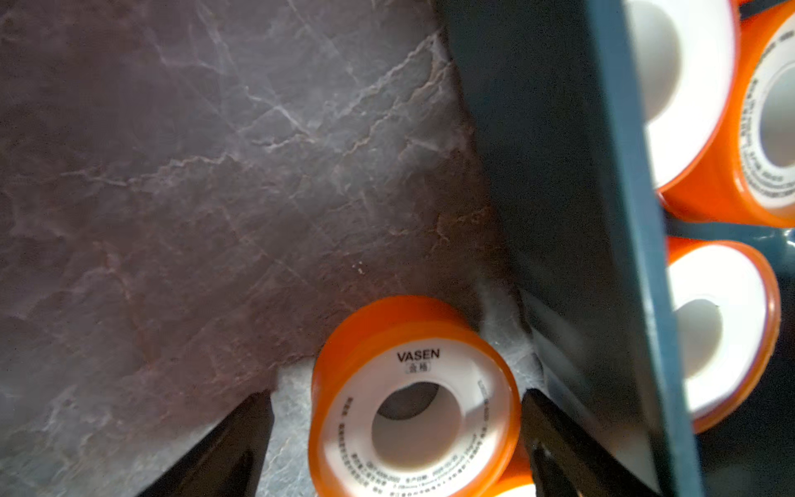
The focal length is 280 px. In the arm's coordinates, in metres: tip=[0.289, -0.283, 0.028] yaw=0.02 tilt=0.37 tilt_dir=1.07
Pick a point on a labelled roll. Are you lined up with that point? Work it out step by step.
Labelled roll: at (415, 394)
Where the gripper would land: (386, 374)
Offset right in the picture ≈ 0.011 m
Offset up in the picture ≈ -0.008 m
Picture right, in the arm's axes = (cos(yaw), sin(yaw)) = (cos(0.02), sin(0.02)) = (1.000, 0.020)
Picture up, in the arm's axes = (-sin(yaw), cos(yaw)) = (-0.020, 1.000)
Move = offset right × picture right + offset up × picture up = 0.011 × (1.000, 0.020) + (-0.008) × (-0.020, 1.000) = (0.011, -0.008) m
New position = tip + move = (0.289, -0.283) + (0.011, -0.008) = (0.300, -0.291) m
Length of the move = √(0.011² + (-0.008)²) = 0.014 m
Lined up (within 0.02 m)? 0.014 < 0.02, so yes
